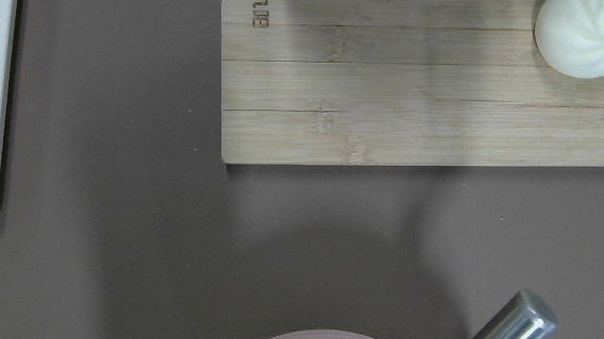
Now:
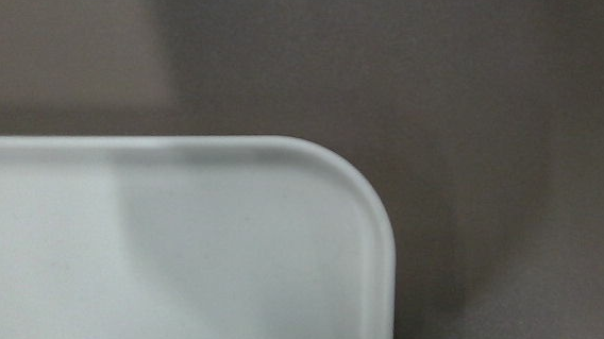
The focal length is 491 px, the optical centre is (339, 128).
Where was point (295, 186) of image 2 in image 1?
out of view
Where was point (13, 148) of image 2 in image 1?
out of view
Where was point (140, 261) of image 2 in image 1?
out of view
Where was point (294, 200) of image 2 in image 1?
out of view
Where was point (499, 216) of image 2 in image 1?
out of view
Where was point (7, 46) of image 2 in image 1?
out of view
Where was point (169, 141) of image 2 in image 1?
out of view
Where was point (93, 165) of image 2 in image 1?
out of view
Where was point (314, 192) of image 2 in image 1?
out of view
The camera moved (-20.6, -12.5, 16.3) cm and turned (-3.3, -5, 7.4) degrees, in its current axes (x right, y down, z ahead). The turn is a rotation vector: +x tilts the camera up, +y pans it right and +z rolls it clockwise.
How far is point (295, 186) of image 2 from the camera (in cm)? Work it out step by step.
Match in image 1: out of view, so can't triangulate
Depth by eye ≈ 14.7 cm
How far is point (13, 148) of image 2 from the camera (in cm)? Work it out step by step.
Match in image 1: out of view, so can't triangulate
Depth by eye ≈ 14.7 cm
